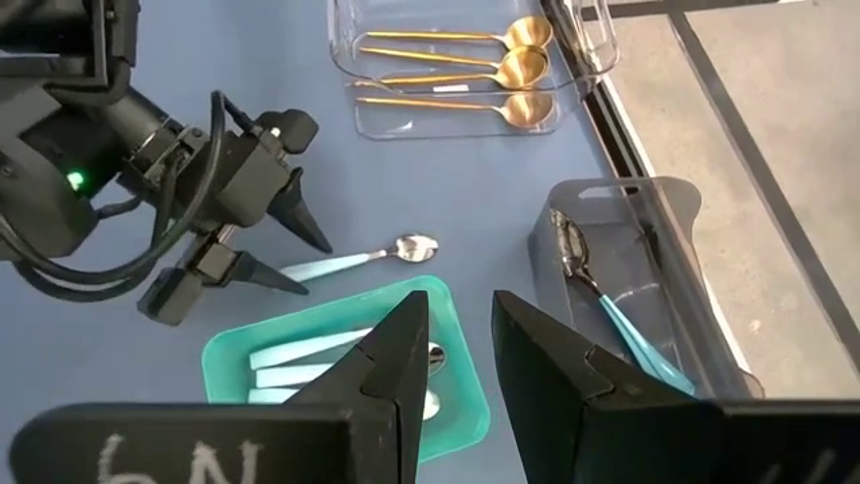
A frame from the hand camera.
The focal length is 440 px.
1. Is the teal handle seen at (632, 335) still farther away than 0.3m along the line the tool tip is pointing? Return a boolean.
false
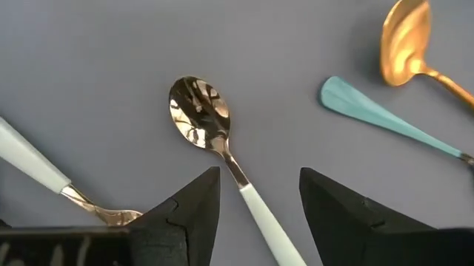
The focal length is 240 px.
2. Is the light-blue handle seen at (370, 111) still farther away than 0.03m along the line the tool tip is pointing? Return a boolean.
true
